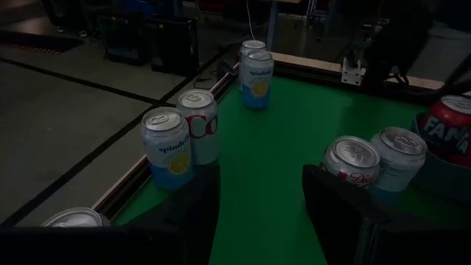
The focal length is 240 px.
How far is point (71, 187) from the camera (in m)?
1.421
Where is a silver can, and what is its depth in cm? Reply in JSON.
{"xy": [352, 157], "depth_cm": 27.5}
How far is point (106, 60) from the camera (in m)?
2.839
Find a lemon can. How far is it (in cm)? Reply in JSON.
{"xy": [257, 65], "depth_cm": 49.8}
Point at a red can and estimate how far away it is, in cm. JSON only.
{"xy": [445, 124], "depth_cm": 36.7}
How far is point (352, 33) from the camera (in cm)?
340.0
